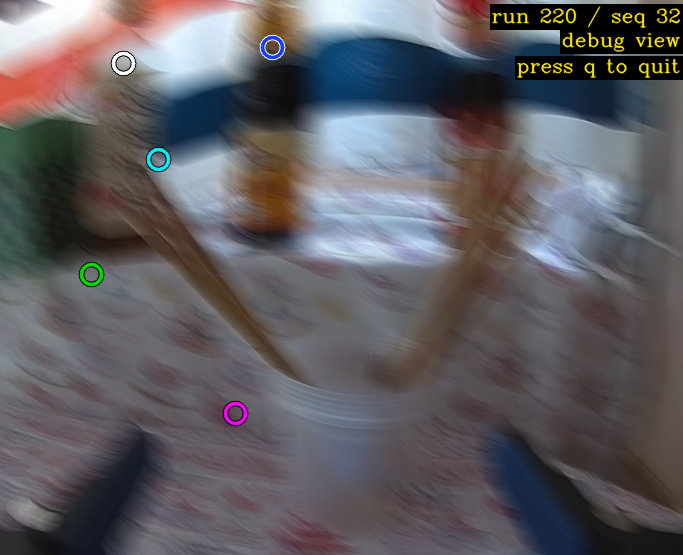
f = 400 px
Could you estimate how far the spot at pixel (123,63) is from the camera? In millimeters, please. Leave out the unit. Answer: 261
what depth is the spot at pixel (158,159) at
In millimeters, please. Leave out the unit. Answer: 300
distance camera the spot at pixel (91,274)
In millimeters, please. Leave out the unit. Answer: 281
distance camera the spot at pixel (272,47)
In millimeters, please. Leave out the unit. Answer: 283
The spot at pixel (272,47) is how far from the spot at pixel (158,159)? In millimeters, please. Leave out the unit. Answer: 132
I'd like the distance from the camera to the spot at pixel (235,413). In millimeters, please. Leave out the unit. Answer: 311
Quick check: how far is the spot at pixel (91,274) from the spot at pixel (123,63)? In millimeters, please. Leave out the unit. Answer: 180
